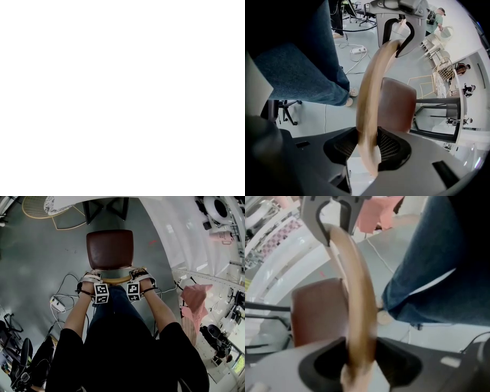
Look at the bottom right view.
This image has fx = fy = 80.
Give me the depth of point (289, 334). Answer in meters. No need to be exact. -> 0.63 meters
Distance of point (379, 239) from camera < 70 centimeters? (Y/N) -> N
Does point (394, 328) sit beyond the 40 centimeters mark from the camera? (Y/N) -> Y
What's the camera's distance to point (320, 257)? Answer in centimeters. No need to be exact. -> 123 centimeters
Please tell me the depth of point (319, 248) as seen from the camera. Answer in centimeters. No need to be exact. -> 126 centimeters
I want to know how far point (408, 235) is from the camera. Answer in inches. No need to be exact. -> 46 inches
